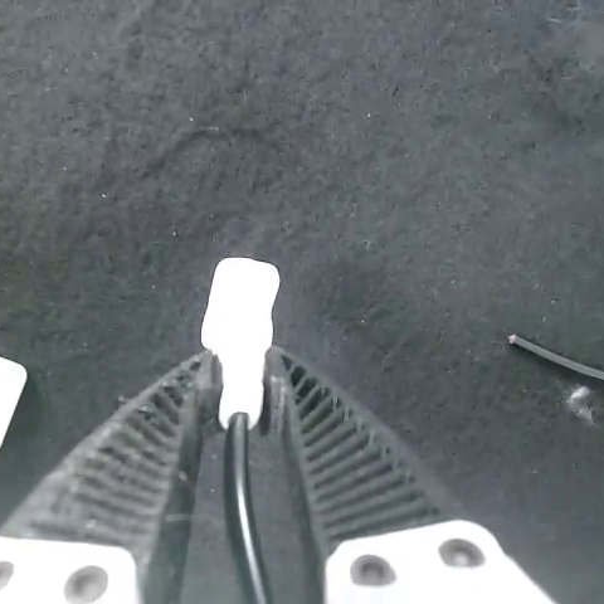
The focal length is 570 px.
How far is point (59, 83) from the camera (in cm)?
18.5
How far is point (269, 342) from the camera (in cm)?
13.7
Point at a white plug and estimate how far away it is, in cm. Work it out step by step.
Position in the image: (242, 307)
Endpoints: (201, 339), (270, 347)
Apparent size = √((270 − 201)² + (347 − 339)²) = 69 px
Physical size ≈ 1.7 cm
Depth = focal length × physical size / apparent size = 570 × 1.7 / 69 = 14.0 cm
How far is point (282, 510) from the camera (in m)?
0.18
